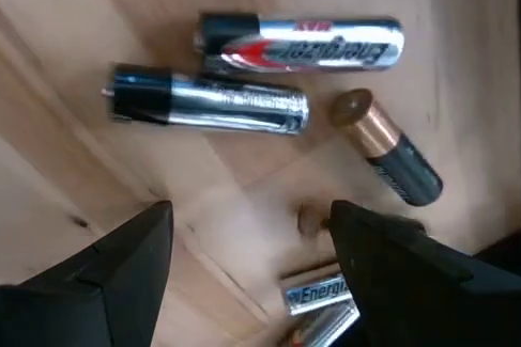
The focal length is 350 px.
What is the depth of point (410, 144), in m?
0.104
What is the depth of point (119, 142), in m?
0.095
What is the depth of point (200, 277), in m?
0.128
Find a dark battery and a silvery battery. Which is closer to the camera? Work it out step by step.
Dark battery: pixel (361, 119), depth ≈ 9.3 cm
Silvery battery: pixel (308, 297), depth ≈ 13.2 cm
Comparison: 9.3 < 13.2
Closer to the camera: dark battery
